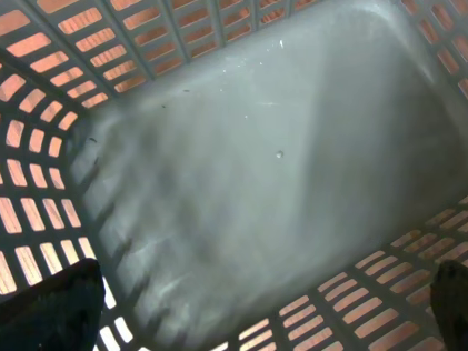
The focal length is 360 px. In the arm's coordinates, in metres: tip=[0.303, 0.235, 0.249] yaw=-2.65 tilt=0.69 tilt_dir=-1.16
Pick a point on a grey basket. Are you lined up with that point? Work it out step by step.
Grey basket: pixel (264, 141)
Going straight down, the gripper lands at: (248, 250)
Offset right in the picture ≈ 0.011 m
Offset up in the picture ≈ 0.089 m
Picture right, in the arm's axes = (cos(yaw), sin(yaw)) = (cos(-2.65), sin(-2.65)) = (-0.882, -0.472)
Picture up, in the arm's axes = (-sin(yaw), cos(yaw)) = (0.472, -0.882)
Move = offset right * picture right + offset up * picture up = 0.011 * (-0.882, -0.472) + 0.089 * (0.472, -0.882) = (0.032, -0.084) m
New position = tip + move = (0.303, 0.235) + (0.032, -0.084) = (0.335, 0.151) m
Length of the move = sqrt(0.032^2 + (-0.084)^2) = 0.090 m
Lined up (within 0.02 m)? 0.090 >= 0.02, so no
